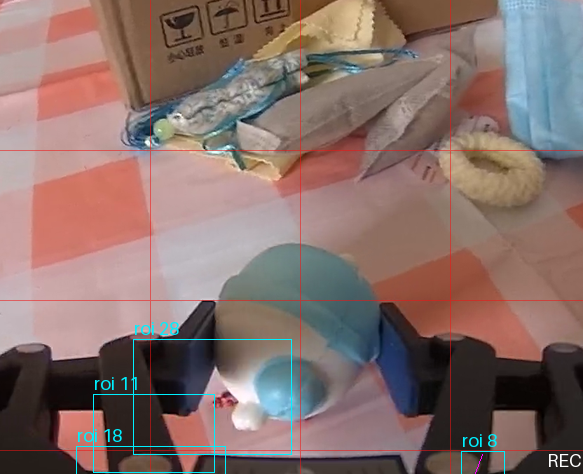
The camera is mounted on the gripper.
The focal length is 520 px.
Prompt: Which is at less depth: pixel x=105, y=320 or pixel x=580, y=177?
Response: pixel x=105, y=320

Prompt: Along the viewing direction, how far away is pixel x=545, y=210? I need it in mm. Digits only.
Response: 205

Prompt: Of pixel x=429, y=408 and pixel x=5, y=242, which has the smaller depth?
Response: pixel x=429, y=408

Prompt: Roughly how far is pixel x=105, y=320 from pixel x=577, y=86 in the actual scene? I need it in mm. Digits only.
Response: 222

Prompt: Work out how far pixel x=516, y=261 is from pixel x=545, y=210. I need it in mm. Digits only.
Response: 35

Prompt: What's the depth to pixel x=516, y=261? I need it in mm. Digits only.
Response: 188

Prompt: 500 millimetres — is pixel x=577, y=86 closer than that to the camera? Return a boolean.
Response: True

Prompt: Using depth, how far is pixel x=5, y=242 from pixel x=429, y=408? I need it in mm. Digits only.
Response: 192

